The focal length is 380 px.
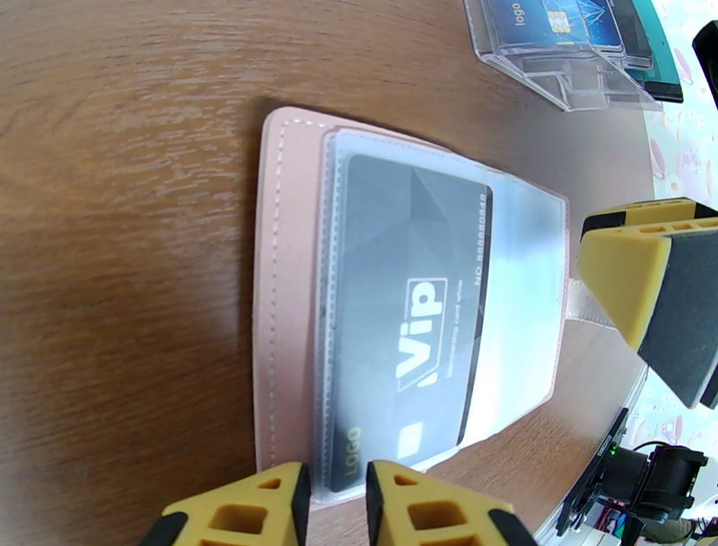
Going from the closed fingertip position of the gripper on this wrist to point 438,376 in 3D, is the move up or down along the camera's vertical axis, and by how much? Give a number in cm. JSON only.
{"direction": "up", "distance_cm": 2.1}

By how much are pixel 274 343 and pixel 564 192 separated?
16.0 cm

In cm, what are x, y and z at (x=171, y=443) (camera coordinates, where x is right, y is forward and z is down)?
(-3.8, 7.3, 3.6)

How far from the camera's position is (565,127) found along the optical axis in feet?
0.53

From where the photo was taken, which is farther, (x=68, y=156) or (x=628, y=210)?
(x=628, y=210)

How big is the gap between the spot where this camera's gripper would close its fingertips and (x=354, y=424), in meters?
0.01

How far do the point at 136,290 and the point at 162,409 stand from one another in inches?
1.02

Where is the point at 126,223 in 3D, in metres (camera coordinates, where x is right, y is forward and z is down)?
(-0.042, 0.064, -0.011)

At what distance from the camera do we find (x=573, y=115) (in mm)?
169

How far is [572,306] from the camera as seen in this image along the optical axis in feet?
0.54

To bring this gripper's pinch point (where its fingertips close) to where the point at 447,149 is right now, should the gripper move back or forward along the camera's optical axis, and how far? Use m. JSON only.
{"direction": "forward", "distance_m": 0.018}

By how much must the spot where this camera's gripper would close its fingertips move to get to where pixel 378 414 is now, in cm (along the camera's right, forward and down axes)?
(0.7, 0.5, -1.4)

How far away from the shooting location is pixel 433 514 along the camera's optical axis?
67 mm

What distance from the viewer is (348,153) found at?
8.4cm

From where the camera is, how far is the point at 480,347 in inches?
4.65

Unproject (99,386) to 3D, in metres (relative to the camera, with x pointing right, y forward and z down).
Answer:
(-0.050, 0.063, 0.021)

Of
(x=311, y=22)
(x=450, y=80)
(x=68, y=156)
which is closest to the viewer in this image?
(x=68, y=156)

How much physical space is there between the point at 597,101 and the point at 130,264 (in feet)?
0.68

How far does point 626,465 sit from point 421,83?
436 mm

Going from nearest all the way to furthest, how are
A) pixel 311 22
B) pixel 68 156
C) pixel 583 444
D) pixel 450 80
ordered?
pixel 68 156
pixel 311 22
pixel 450 80
pixel 583 444

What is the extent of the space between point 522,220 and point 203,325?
4.55 inches

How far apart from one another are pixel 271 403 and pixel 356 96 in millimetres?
79

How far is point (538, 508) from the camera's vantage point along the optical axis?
214 mm

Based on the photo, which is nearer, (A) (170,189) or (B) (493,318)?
(A) (170,189)

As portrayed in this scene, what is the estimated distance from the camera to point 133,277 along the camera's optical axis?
66mm

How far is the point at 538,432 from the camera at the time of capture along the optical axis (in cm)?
17.8
